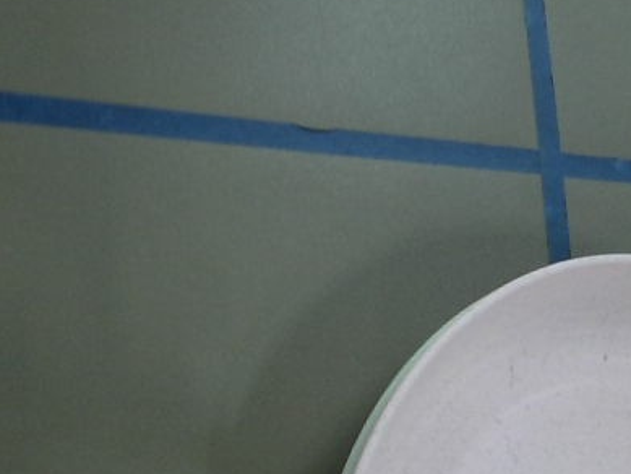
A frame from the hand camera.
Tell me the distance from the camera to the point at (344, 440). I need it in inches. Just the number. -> 9.5
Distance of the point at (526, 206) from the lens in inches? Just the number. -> 11.2
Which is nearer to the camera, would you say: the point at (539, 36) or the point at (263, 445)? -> point at (263, 445)
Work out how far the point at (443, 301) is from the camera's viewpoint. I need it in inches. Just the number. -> 10.4
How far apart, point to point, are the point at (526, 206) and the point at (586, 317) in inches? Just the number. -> 2.0
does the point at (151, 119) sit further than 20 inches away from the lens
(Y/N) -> N
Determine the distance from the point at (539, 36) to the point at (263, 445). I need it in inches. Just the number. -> 7.7
